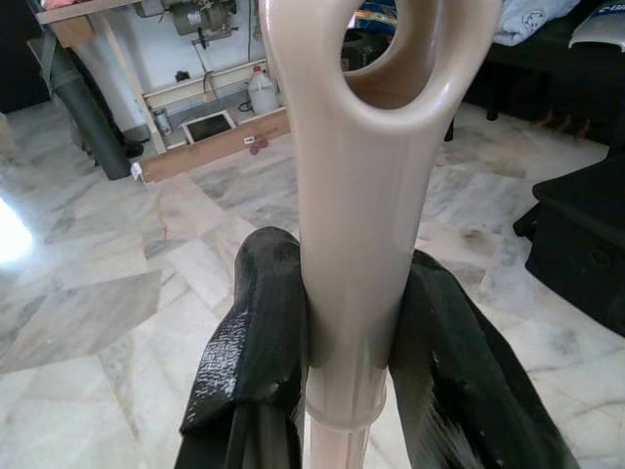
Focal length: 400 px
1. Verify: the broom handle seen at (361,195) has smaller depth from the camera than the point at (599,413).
Yes
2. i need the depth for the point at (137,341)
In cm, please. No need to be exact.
104 cm
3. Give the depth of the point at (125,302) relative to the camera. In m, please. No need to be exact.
1.16 m
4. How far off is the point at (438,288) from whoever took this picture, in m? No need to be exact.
0.08 m
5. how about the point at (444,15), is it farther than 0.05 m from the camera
Yes
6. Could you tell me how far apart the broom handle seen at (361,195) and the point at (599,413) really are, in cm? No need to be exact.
92 cm
